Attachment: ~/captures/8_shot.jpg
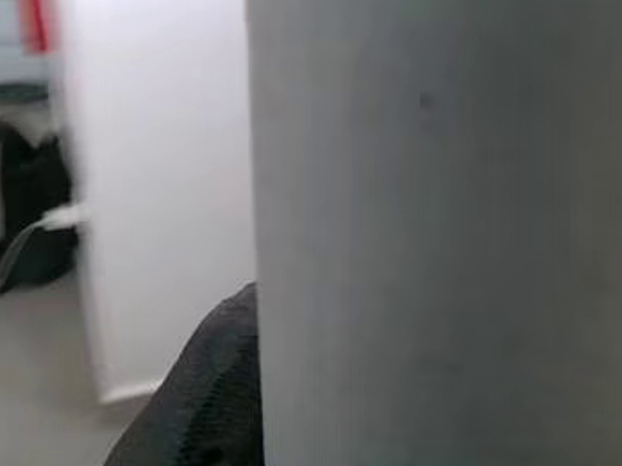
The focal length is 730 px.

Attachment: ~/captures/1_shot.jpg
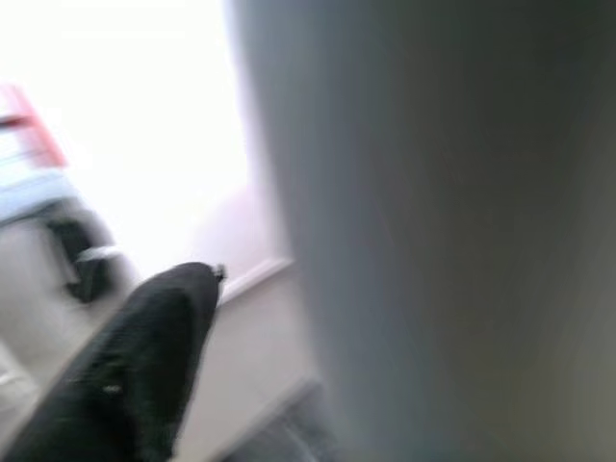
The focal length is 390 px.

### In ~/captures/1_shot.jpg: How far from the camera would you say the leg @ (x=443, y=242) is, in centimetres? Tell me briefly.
Estimated at 14.9cm.

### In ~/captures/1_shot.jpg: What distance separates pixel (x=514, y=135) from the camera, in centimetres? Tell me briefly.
It's about 12.9cm away.

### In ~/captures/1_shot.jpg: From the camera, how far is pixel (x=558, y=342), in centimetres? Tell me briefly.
Around 14.7cm.

